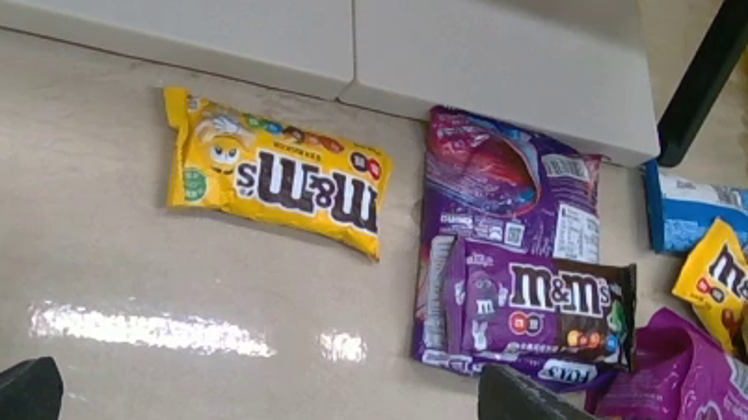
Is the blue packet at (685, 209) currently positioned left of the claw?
no
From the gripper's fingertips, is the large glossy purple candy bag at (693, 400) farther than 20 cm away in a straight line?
yes
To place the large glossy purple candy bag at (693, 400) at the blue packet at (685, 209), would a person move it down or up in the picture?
up
